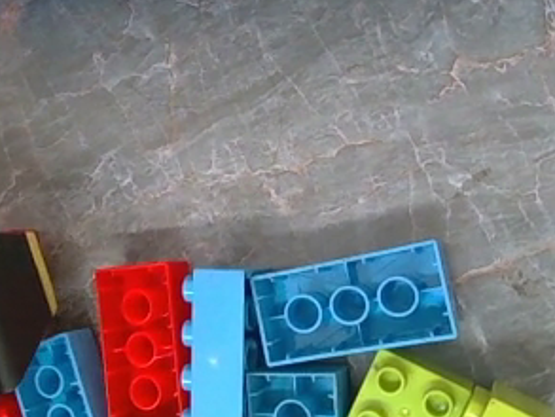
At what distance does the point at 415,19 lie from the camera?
0.889 feet

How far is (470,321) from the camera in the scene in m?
0.26

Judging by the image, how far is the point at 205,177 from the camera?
0.29 m

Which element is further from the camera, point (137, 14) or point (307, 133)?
point (137, 14)

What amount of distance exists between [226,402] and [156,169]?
10.0cm

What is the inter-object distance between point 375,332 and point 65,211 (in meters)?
0.14

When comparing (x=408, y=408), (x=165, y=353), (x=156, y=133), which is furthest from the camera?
(x=156, y=133)

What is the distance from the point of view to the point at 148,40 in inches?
11.86

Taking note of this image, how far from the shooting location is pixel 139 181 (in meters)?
0.30

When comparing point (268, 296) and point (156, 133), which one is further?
point (156, 133)

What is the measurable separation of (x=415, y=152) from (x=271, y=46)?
6.8 cm

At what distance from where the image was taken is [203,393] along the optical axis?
0.834ft

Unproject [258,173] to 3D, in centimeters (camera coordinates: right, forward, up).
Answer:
(-0.8, 28.5, 1.3)

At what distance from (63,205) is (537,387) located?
7.66 inches

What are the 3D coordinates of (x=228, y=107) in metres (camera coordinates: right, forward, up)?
(-0.020, 0.290, 0.039)

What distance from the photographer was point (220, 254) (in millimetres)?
288

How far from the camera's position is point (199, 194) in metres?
0.29

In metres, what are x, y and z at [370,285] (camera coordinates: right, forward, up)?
(0.031, 0.257, -0.026)

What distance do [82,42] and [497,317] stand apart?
0.20 m

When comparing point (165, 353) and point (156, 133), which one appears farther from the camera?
point (156, 133)

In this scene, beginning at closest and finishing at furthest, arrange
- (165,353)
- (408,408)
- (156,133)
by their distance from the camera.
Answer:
1. (408,408)
2. (165,353)
3. (156,133)

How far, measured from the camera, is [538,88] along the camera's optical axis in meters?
0.26

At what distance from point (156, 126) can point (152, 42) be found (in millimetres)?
34
